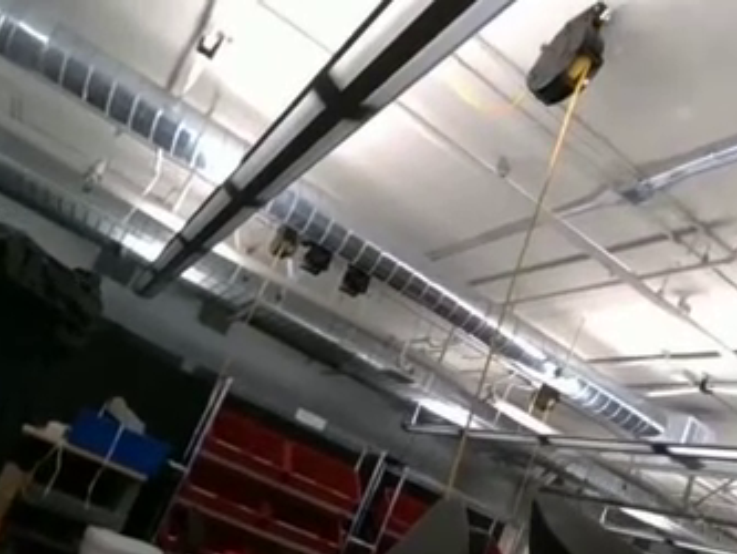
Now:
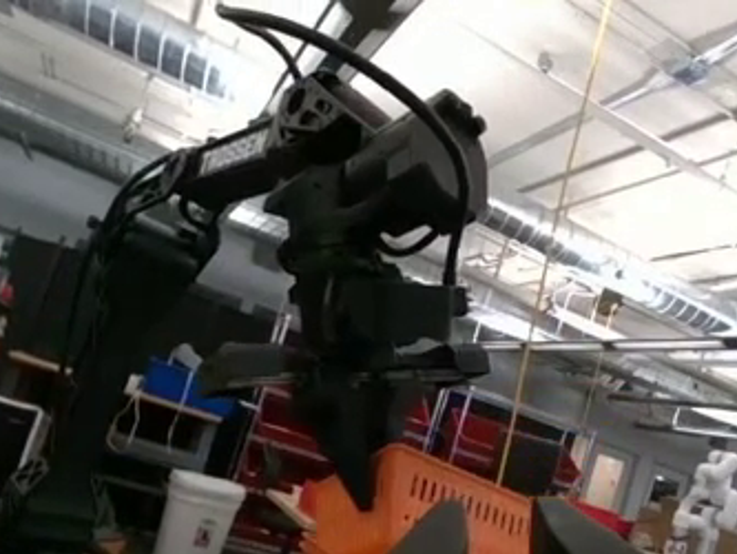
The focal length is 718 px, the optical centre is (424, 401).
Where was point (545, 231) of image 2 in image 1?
[491, 323]
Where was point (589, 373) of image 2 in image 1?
[523, 464]
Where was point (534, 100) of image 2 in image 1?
[490, 201]
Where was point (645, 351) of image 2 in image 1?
[578, 448]
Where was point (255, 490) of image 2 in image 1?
out of view
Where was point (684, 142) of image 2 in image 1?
[627, 256]
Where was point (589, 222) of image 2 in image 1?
[534, 320]
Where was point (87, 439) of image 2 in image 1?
moved
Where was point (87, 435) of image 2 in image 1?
moved
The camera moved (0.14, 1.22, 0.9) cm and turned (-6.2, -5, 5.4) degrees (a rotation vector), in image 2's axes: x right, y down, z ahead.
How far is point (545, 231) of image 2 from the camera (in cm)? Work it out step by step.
In image 1: (491, 323)
Lens distortion: small
With the camera's turn undone = (491, 323) rotated by (6.2, 5, -5.4) degrees = (545, 233)
Disparity in y = 233 - 231 = 2 px, too small to triangulate
Depth by eye ~ 430.5 cm
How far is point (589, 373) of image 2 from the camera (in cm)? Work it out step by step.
In image 1: (523, 464)
Lens distortion: small
With the camera's turn undone = (523, 464) rotated by (6.2, 5, -5.4) degrees = (589, 374)
Disparity in y = 374 - 373 = 1 px, too small to triangulate
Depth by eye ~ 537.8 cm
